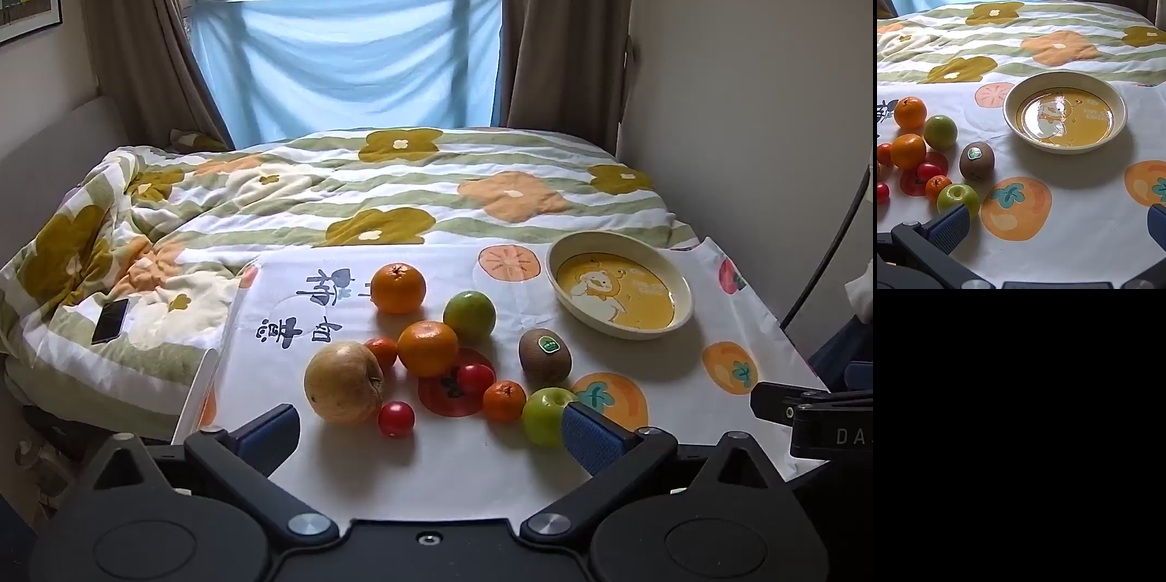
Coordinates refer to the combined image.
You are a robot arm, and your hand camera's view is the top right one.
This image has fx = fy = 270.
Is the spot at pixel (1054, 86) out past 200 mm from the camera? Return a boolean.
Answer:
True
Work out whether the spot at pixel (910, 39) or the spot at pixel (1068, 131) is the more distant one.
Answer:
spot at pixel (910, 39)
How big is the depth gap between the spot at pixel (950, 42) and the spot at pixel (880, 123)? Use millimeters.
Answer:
631
